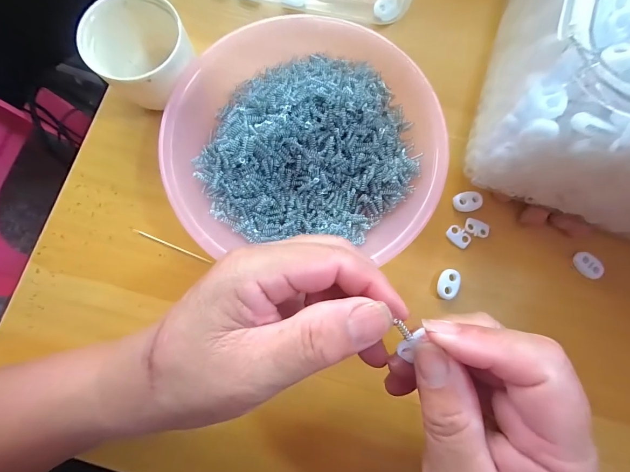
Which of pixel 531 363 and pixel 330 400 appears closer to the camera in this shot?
pixel 531 363

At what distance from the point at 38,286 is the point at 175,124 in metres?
0.152

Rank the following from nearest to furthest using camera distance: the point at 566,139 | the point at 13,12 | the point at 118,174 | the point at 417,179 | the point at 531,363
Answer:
the point at 531,363 < the point at 566,139 < the point at 417,179 < the point at 118,174 < the point at 13,12

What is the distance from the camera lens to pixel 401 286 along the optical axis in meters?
0.224

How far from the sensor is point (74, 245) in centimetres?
23.6

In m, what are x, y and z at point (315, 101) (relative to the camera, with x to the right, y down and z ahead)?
(0.001, -0.093, 0.209)

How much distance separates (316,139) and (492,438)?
0.617ft

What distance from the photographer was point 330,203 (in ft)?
0.735

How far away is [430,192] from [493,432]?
13.5 centimetres

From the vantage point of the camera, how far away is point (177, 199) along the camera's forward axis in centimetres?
20.3

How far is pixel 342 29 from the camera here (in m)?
0.223

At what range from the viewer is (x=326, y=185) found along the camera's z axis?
0.224 meters

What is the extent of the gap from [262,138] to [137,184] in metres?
0.112

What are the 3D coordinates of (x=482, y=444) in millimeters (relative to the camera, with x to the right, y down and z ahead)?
(63, 78, 114)

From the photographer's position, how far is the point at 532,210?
0.225m

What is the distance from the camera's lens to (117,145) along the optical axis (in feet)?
0.795

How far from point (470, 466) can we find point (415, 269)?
0.130 metres

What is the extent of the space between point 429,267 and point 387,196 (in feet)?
0.204

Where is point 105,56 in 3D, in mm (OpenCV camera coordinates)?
(-150, -130, 226)

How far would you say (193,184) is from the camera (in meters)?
0.215

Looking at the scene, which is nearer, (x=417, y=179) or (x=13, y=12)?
(x=417, y=179)

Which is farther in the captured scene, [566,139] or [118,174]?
[118,174]

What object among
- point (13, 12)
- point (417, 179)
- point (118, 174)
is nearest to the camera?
point (417, 179)
